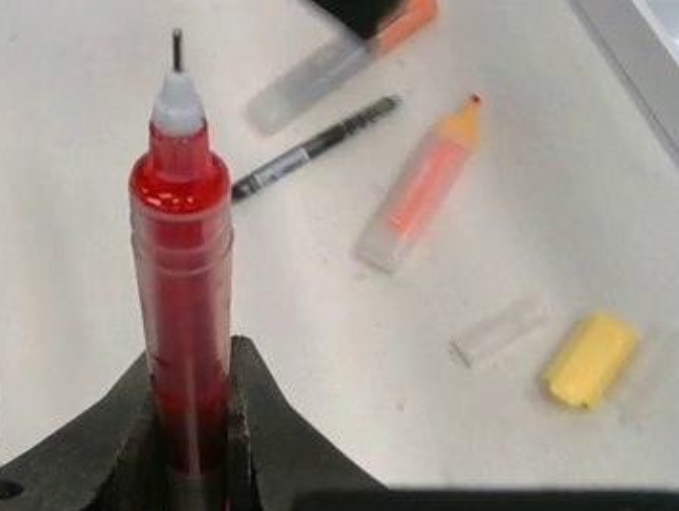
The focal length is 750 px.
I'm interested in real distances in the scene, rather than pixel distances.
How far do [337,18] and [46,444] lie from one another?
0.076 m

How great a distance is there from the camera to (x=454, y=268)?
14.64 inches

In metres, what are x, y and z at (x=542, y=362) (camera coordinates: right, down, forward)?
(0.090, 0.048, 0.350)

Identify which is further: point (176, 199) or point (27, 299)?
point (27, 299)

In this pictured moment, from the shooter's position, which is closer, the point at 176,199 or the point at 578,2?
the point at 176,199

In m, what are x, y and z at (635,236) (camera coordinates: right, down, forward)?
(0.135, -0.009, 0.367)

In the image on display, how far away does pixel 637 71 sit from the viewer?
38.5 centimetres

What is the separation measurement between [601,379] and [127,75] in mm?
308

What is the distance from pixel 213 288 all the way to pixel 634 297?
0.315 meters

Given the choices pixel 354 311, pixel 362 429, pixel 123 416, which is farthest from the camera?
pixel 354 311

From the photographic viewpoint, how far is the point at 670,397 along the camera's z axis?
338 mm

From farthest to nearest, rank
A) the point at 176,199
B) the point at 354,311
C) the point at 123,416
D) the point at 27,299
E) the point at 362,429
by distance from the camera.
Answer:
the point at 27,299
the point at 354,311
the point at 362,429
the point at 123,416
the point at 176,199

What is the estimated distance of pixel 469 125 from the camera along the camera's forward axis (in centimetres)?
39.1

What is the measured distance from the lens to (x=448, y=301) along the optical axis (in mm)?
366

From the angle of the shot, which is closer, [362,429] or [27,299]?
[362,429]

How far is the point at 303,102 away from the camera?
410 millimetres

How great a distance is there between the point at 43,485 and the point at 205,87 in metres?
0.381

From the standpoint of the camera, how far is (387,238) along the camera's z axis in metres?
0.369

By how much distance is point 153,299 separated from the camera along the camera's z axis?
7.7cm

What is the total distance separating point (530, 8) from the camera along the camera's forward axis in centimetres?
42.2

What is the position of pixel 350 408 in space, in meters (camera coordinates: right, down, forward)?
(0.005, 0.071, 0.352)

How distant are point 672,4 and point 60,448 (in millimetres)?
377

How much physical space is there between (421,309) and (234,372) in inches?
9.97
